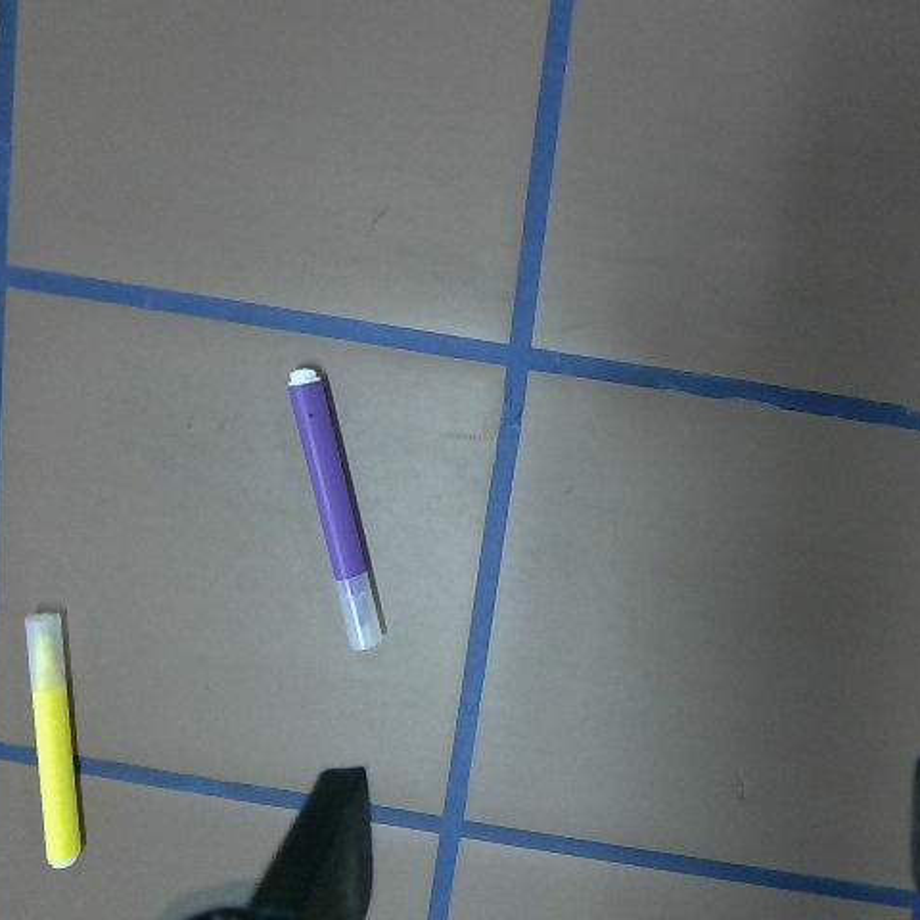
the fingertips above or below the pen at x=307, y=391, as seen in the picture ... Below.
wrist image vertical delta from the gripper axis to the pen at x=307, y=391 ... 6.2 centimeters up.
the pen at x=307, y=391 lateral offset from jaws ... 13.1 centimeters to the left.
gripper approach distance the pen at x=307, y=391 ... 24.6 centimeters.
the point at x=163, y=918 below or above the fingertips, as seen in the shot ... Below.
